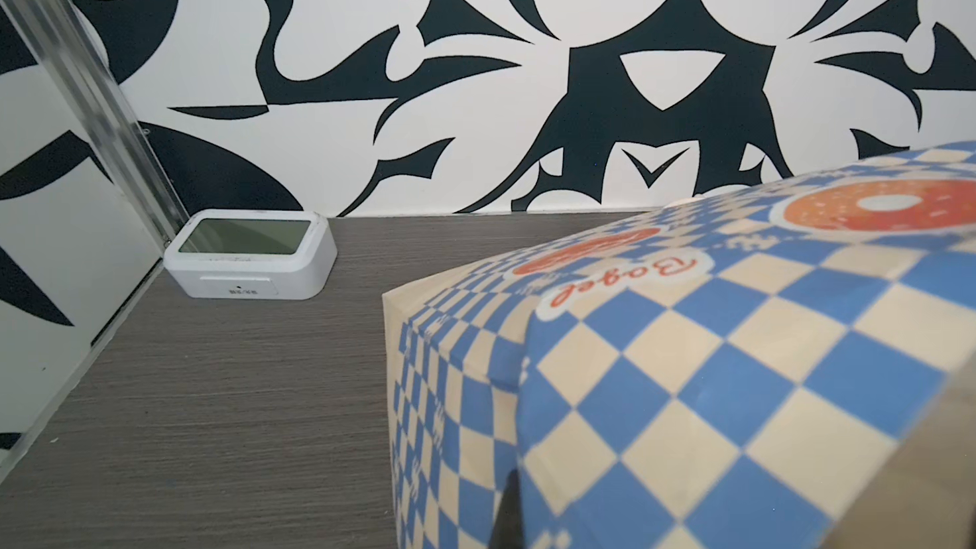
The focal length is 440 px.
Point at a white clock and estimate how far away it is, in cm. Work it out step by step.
Location: (244, 254)
Opposite edges: (249, 298), (251, 210)
Size in pixels = sqrt((251 - 249)^2 + (298 - 210)^2) = 88 px
Actual size: about 8.4 cm
Depth = focal length * actual size / size in pixels = 440 * 8.4 / 88 = 42.0 cm
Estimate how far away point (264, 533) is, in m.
0.290
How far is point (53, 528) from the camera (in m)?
0.290
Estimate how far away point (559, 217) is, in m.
0.544
